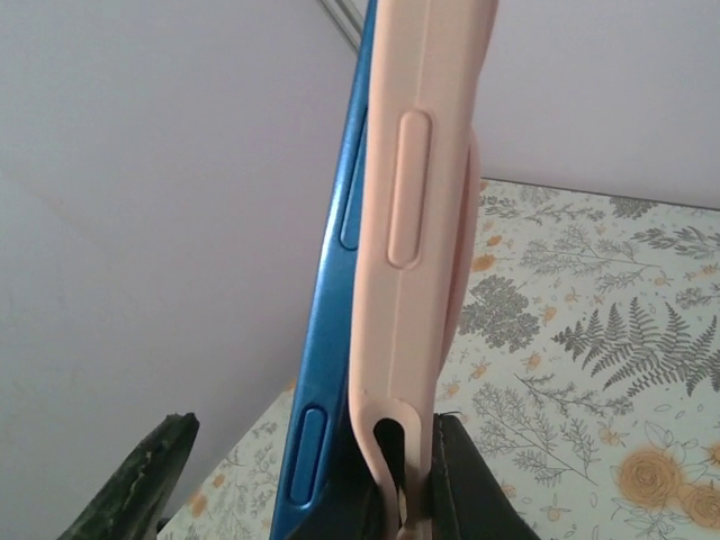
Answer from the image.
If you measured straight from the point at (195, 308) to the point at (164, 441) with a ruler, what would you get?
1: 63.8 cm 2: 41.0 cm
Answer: 1
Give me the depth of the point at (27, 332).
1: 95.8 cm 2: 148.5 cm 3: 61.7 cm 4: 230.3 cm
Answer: 3
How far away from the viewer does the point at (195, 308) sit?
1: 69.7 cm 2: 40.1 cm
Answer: 1
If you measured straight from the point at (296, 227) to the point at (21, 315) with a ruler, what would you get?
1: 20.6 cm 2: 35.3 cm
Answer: 2
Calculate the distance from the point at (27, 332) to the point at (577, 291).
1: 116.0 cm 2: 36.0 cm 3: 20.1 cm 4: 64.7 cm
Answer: 4
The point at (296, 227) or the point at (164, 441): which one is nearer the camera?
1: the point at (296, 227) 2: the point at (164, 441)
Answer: 2
